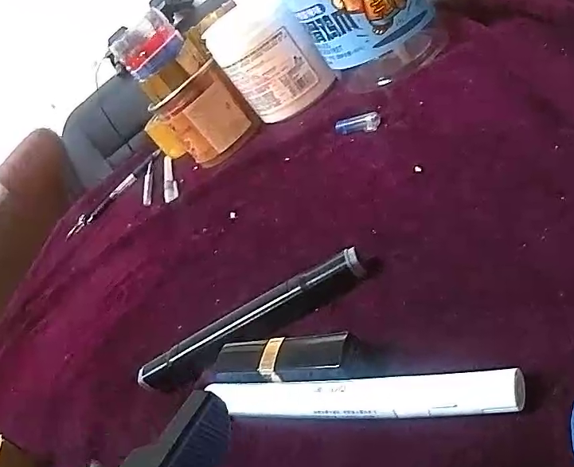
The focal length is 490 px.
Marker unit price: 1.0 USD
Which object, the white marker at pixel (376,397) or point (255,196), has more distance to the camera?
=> point (255,196)
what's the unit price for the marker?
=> 1.0 USD
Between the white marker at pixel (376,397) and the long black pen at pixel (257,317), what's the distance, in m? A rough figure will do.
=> 0.09
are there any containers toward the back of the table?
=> yes, several
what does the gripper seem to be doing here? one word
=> picking
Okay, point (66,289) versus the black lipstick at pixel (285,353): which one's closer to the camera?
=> black lipstick at pixel (285,353)
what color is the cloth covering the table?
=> dark maroon
